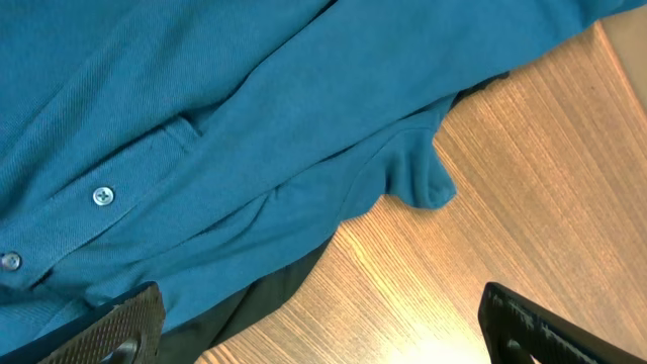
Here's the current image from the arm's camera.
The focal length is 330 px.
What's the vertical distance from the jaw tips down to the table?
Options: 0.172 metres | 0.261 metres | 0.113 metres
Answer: 0.172 metres
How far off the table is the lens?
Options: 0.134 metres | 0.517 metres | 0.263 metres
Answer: 0.263 metres
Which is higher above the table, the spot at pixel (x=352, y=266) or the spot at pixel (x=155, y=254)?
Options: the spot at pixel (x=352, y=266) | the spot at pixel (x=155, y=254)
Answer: the spot at pixel (x=155, y=254)
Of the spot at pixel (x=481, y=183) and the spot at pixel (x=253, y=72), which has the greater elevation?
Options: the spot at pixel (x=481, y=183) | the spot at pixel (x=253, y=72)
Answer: the spot at pixel (x=253, y=72)
